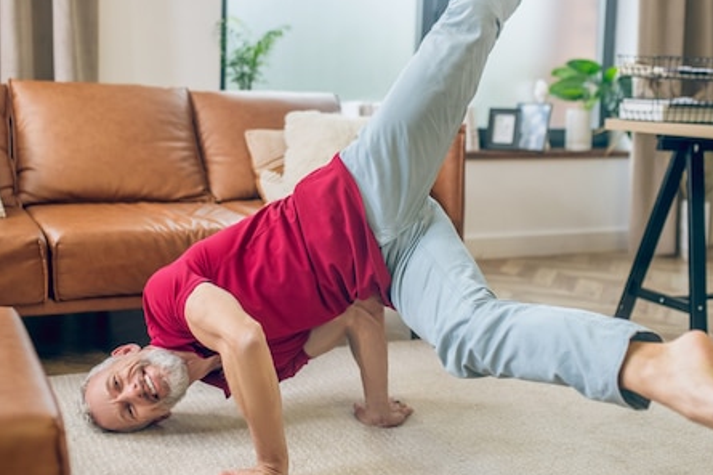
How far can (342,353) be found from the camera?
9.11 ft

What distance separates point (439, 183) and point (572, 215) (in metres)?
2.02

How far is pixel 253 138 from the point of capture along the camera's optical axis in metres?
3.24

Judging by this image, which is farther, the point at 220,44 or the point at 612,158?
the point at 612,158

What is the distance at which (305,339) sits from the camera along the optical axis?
80.9 inches

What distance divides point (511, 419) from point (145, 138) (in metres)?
1.71

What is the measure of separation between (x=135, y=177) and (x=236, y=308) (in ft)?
5.00

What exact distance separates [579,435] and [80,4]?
101 inches

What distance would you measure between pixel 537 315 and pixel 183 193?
76.5 inches

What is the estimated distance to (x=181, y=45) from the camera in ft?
12.3

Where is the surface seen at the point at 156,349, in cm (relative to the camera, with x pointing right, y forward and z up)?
(-45, 192, -25)

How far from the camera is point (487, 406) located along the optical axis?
2337mm

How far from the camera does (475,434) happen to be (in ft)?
7.04

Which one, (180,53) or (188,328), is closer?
(188,328)

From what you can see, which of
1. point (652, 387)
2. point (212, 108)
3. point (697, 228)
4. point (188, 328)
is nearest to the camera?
point (652, 387)

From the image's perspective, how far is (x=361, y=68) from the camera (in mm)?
4293

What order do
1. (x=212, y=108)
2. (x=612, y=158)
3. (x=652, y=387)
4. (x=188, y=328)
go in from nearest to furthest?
(x=652, y=387) → (x=188, y=328) → (x=212, y=108) → (x=612, y=158)

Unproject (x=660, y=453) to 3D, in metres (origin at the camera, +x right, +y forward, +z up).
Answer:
(0.73, 2.06, -0.52)

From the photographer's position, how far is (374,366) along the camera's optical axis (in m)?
2.17

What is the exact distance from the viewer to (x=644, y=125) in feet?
9.38

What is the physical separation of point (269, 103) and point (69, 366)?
135 centimetres

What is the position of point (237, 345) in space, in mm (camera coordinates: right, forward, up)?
(-229, 1649, -208)

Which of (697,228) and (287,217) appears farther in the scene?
(697,228)
